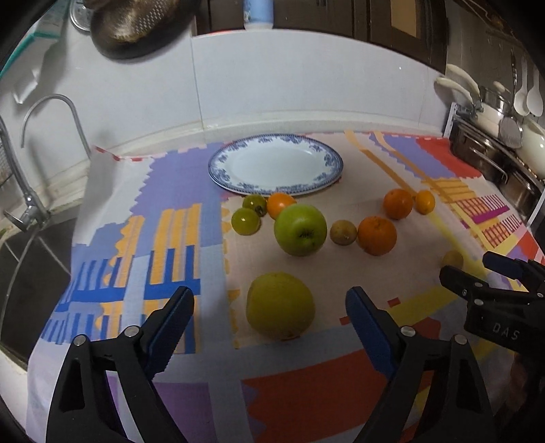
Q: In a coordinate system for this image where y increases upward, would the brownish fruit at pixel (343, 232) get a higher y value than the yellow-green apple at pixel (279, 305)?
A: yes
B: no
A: A
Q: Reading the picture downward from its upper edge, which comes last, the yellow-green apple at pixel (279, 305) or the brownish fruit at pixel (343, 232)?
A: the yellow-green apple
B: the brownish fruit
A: A
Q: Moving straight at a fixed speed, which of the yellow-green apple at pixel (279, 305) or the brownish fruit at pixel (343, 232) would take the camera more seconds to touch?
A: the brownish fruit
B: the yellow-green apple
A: A
